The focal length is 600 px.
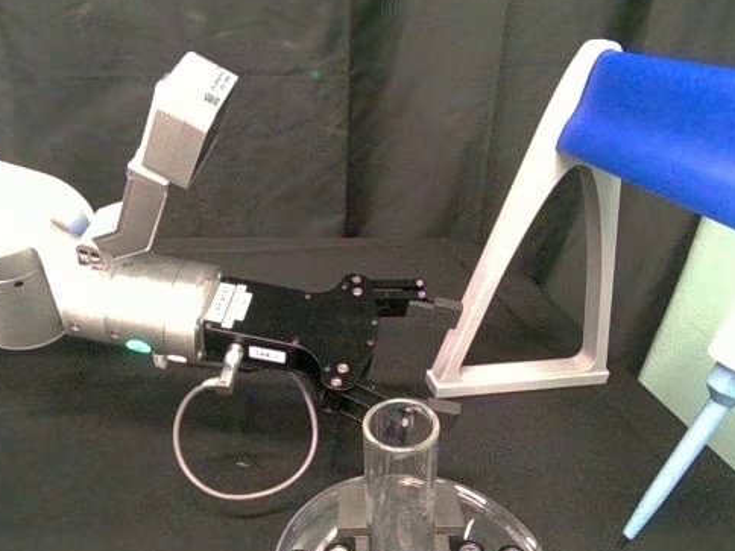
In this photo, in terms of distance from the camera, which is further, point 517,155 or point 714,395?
point 517,155

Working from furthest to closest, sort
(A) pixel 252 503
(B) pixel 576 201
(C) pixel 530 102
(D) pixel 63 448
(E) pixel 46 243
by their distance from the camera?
(B) pixel 576 201
(C) pixel 530 102
(D) pixel 63 448
(A) pixel 252 503
(E) pixel 46 243

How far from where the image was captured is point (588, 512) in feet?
1.307

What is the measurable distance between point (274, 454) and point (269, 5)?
1.631 ft

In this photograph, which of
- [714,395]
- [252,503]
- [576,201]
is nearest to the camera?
[714,395]

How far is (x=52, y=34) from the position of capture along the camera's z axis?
2.138ft

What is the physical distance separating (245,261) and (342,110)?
219 mm

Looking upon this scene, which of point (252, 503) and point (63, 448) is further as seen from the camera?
point (63, 448)

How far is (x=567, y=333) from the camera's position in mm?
623

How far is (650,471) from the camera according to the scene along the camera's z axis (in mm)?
440

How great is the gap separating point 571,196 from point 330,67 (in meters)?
0.387

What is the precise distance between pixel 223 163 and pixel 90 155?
0.520 feet

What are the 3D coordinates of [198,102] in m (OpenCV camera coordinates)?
(-0.068, -0.069, 0.241)

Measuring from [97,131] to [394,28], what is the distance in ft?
1.211

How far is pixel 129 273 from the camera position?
0.326 m

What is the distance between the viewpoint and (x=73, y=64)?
2.194 ft

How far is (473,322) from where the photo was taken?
0.479 meters

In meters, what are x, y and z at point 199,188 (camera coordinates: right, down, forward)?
(-0.211, -0.108, 0.753)

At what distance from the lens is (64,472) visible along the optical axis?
0.378 metres

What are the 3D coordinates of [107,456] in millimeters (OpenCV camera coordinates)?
(-178, 123, 396)

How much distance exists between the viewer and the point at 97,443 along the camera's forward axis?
406 millimetres

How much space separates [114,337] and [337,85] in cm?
47.9

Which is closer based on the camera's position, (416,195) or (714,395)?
(714,395)
